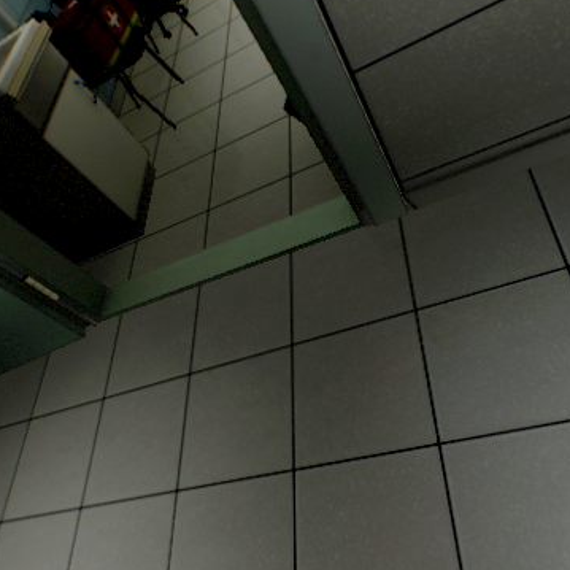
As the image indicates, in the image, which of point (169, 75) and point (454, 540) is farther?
point (169, 75)

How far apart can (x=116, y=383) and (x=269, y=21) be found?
1.67 m

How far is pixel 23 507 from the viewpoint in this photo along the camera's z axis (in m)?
2.23

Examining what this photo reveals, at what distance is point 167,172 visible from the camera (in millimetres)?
3261

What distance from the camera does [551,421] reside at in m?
1.39

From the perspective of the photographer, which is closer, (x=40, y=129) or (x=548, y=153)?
(x=548, y=153)

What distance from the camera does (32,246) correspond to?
2.46 metres

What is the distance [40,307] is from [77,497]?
3.04 ft

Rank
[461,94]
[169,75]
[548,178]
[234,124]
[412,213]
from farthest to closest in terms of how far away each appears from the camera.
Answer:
1. [169,75]
2. [234,124]
3. [412,213]
4. [548,178]
5. [461,94]

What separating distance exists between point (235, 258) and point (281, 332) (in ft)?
1.74

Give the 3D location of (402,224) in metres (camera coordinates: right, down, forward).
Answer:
(0.48, -0.23, 2.07)

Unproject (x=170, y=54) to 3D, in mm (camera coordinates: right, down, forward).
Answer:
(-908, -1813, 4280)

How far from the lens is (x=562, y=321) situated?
5.03 ft

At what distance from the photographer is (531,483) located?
1.32 meters

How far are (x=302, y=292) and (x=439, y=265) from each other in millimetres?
567

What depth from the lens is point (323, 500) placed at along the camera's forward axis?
158 cm

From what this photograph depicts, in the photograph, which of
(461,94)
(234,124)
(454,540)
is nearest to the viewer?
(454,540)

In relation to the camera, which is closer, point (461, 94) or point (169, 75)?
point (461, 94)

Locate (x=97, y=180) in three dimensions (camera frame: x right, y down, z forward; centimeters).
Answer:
(-97, -53, 273)

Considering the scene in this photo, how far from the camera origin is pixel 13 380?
283cm

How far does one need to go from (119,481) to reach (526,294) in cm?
171

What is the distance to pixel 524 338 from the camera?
1.56m

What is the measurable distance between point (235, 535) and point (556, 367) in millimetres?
1159
